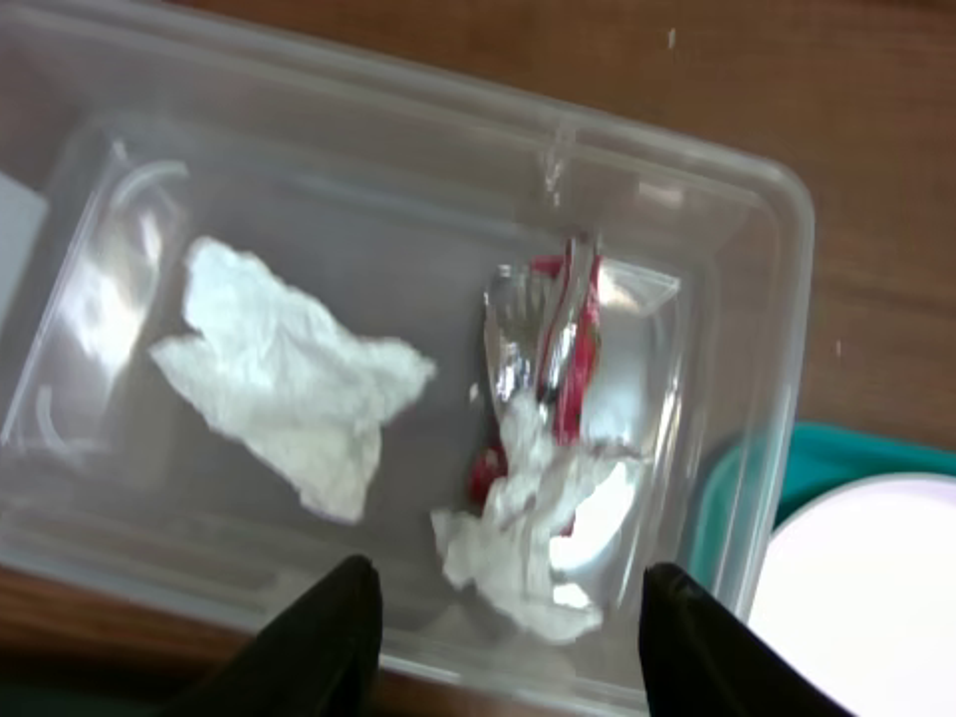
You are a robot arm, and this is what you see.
Q1. If the gripper needs to reach the white tissue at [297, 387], does it go right or left from the camera's viewpoint?
A1. left

Q2. To slide the white tissue toward the centre of the photo, which side of it should I push, right or left?
A2. left

Q3. To retreat from the teal tray at [837, 457], should a gripper at the image's centre head left or right in the picture?
A3. left

